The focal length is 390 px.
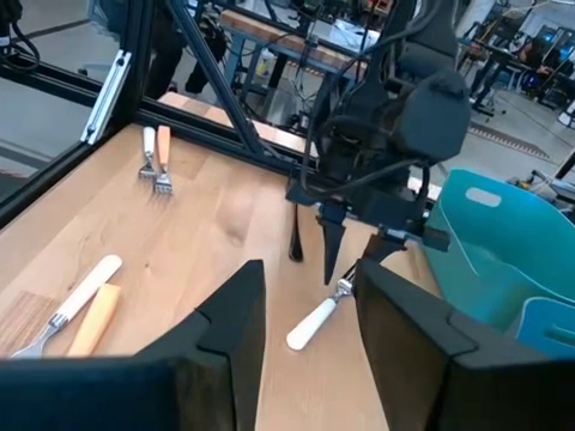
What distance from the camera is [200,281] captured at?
0.396 m

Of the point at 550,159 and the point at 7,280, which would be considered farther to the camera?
the point at 550,159

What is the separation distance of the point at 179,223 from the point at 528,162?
447.7 cm

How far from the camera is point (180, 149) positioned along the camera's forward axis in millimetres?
603

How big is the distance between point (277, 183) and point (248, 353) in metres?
0.553

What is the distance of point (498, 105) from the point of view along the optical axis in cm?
506.4

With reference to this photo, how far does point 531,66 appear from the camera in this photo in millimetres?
4840

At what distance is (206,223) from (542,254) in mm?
492

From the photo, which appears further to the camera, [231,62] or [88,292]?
[231,62]

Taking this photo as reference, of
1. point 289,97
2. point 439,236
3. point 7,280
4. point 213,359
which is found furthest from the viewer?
point 289,97

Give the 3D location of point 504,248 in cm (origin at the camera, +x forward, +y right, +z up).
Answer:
(64.5, 34.9, -5.3)

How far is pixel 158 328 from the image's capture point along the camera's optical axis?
0.335 metres

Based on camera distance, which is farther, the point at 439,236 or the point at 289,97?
the point at 289,97

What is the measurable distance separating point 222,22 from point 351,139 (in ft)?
4.418

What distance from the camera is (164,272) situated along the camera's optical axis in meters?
0.389

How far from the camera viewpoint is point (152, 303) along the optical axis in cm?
35.4

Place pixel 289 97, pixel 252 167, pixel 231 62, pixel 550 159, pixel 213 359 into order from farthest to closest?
pixel 550 159, pixel 289 97, pixel 231 62, pixel 252 167, pixel 213 359

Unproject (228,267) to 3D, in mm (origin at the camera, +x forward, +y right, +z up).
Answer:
(427, -66, -57)

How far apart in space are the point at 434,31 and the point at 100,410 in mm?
455

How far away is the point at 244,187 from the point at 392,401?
507mm

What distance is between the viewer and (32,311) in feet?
1.001

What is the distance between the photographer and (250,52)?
5.635ft

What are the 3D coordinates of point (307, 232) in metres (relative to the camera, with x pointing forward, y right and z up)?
(0.537, 0.026, -0.024)
